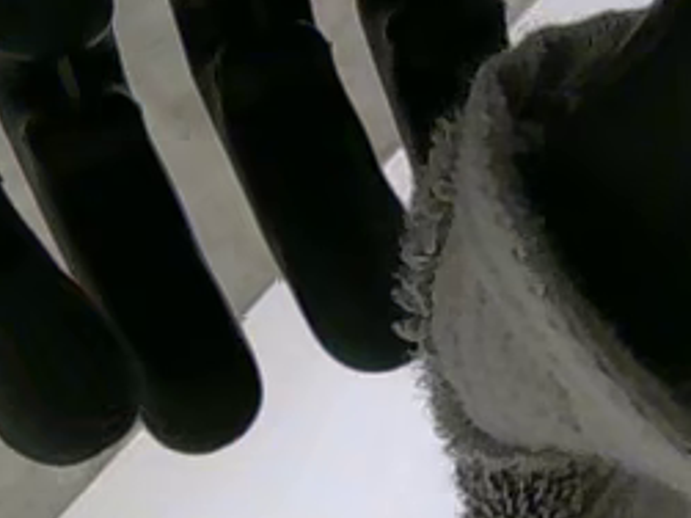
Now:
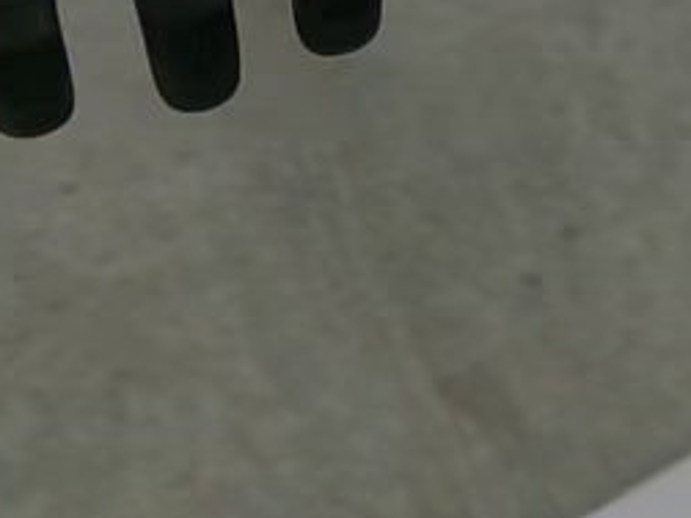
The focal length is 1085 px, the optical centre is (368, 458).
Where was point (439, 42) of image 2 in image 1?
out of view
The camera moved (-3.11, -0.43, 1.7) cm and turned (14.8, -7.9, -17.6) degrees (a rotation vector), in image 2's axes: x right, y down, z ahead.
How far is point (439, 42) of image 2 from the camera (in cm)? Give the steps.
In image 1: out of view, so can't triangulate
Depth ≈ 66.3 cm
